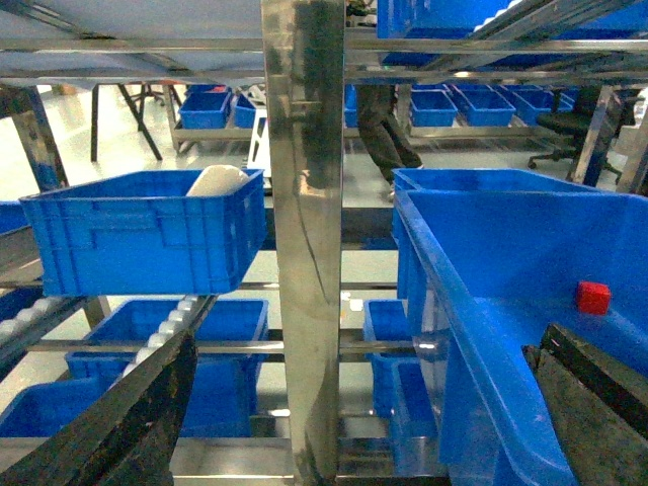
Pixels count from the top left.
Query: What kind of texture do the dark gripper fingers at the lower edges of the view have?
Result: Fine ridges or a woven-looking texture
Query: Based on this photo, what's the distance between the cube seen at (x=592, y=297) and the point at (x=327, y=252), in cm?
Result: Estimated: 52.2 centimeters.
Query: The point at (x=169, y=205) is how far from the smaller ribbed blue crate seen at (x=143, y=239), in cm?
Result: ~7.2 centimeters
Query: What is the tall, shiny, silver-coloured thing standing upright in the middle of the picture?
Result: It is a metal post that is part of the rack's frame.
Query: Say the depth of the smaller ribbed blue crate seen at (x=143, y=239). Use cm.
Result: The camera is 63.3 centimeters from the smaller ribbed blue crate seen at (x=143, y=239).
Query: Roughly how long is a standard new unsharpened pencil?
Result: About 19 centimetres
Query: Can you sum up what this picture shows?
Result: A robot gripper's view of a metal rack holding many blue plastic bins, with a small red item in the large bin on the right and a pale object in the one on the left.
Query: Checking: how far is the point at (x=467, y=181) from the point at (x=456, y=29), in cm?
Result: Just about 50.7 centimeters.
